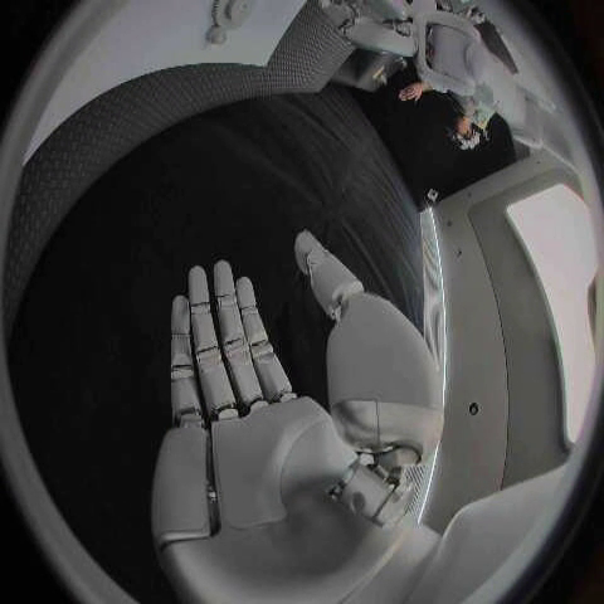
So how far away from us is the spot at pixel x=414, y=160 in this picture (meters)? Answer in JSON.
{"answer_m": 2.116}
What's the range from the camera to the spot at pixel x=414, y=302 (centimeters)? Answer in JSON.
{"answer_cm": 123.3}
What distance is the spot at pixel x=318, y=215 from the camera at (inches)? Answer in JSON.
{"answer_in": 28.0}
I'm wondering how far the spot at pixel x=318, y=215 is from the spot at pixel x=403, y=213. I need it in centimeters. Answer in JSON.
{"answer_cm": 153.2}
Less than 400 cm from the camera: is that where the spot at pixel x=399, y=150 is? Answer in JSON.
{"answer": true}
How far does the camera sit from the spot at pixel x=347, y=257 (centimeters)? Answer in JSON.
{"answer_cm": 76.5}
